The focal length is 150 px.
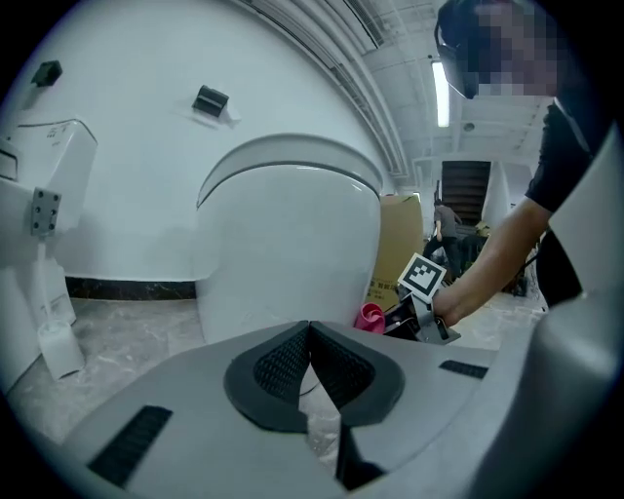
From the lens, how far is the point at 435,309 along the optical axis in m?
0.186

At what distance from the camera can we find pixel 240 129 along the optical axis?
27.15 inches

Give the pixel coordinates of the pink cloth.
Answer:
[370, 318]

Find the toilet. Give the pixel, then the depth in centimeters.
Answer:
(292, 249), 17.3 centimeters

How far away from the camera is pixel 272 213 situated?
0.175 metres

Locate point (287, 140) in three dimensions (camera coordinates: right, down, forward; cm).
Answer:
(-2.7, -13.8, 16.1)

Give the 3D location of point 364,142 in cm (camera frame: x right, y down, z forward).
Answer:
(88.9, -171.9, 198.2)

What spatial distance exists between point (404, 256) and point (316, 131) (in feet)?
4.357

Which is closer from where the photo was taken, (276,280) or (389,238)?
(276,280)

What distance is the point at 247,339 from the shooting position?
0.256ft

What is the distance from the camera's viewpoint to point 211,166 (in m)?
0.626

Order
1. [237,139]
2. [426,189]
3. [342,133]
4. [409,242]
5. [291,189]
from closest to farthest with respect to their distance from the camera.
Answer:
1. [291,189]
2. [409,242]
3. [237,139]
4. [342,133]
5. [426,189]

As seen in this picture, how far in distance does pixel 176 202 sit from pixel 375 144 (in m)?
3.247

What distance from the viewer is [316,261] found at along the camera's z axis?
179mm

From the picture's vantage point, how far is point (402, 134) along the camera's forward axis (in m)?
2.178

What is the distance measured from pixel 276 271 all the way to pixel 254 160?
5.92 inches

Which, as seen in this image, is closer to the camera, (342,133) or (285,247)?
(285,247)

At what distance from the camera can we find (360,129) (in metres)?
1.859

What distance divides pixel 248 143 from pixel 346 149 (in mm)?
138
